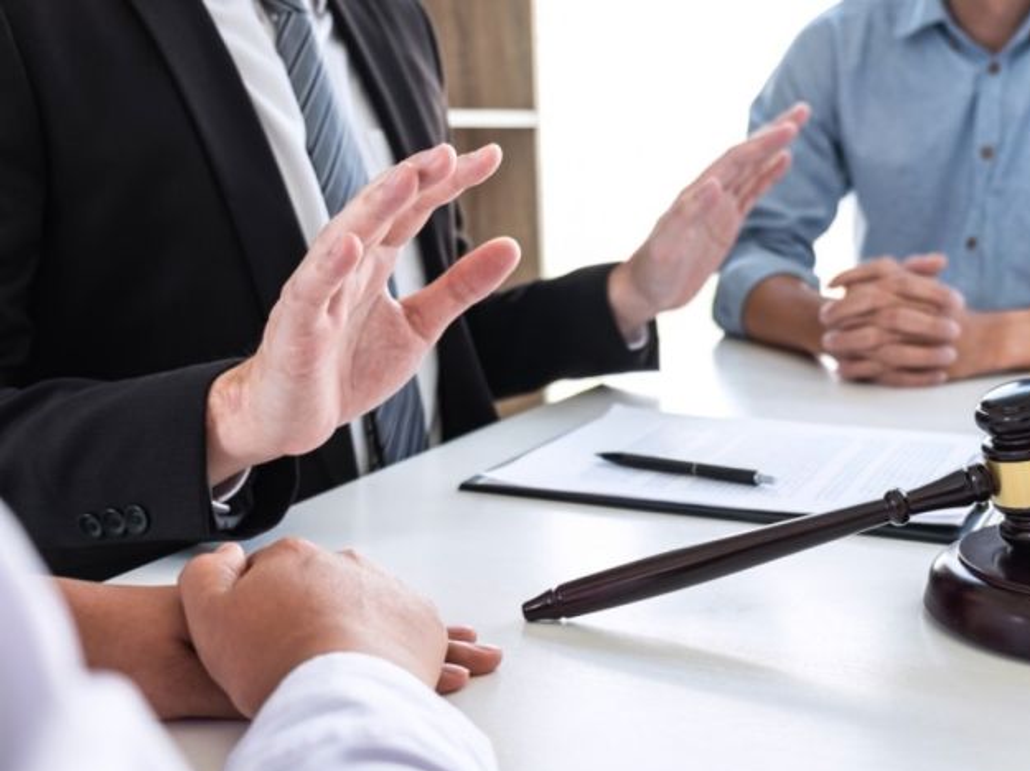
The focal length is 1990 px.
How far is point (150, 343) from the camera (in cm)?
127.0
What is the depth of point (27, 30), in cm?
118.2
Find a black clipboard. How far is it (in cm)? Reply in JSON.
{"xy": [725, 514], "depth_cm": 113.0}
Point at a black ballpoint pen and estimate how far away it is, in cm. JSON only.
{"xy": [686, 468], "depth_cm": 120.2}
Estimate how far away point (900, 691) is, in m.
0.92
